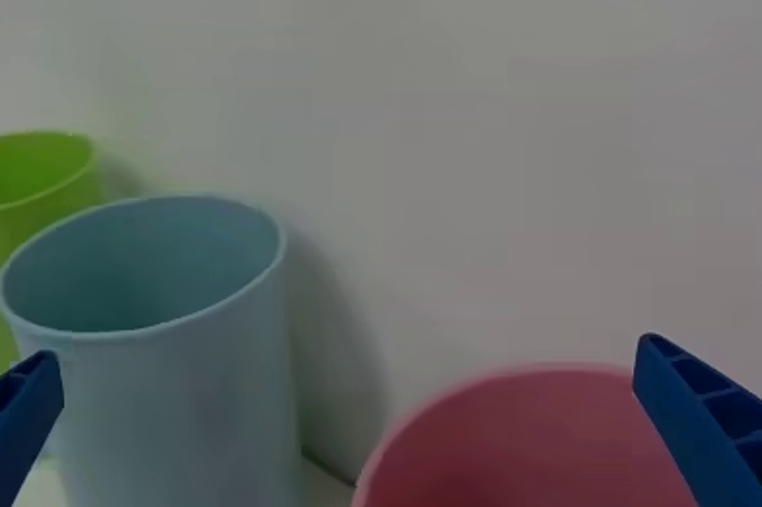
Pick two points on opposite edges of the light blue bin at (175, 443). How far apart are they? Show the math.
Real size ≈ 14.0 cm
Edges: (54, 450), (287, 371)
Size in the image = √((287 − 54)² + (450 − 371)²) = 246 px
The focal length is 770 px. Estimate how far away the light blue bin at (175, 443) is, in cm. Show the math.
Depth = focal length × real size ÷ size in the image = 770 × 14.0 ÷ 246 = 43.8 cm
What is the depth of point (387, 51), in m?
0.405
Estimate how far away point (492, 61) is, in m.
0.363
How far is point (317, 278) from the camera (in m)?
0.511
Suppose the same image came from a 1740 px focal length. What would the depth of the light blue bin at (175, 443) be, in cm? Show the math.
Depth = focal length × real size ÷ size in the image = 1740 × 14.0 ÷ 246 = 99.0 cm
